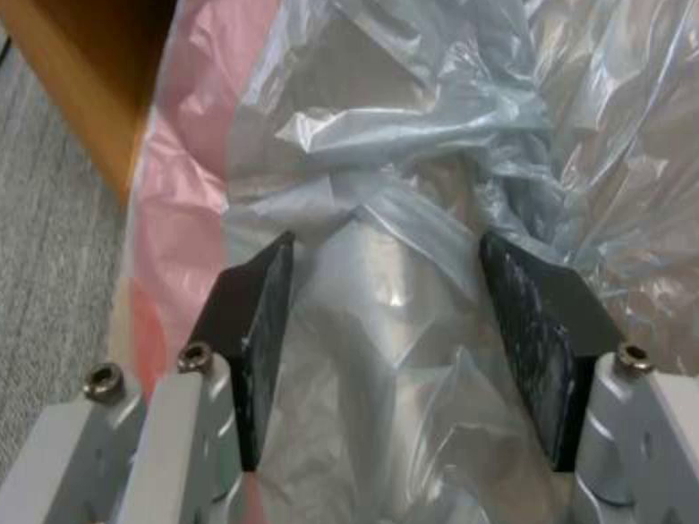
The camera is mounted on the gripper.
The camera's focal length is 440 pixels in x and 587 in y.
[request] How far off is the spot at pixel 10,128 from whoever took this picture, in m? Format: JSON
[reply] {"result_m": 0.588}
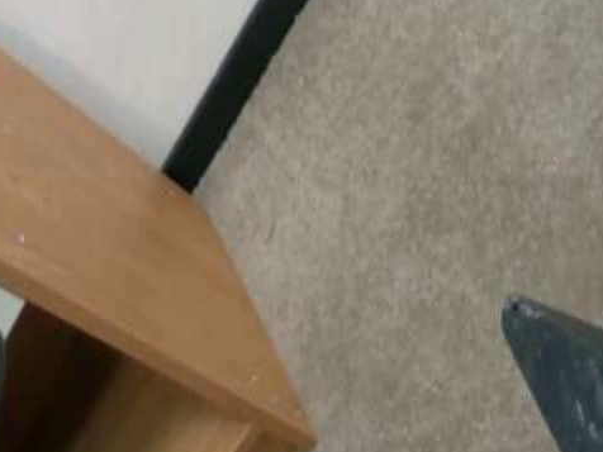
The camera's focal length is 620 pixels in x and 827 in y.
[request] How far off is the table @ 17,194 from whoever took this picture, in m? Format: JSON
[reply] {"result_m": 0.419}
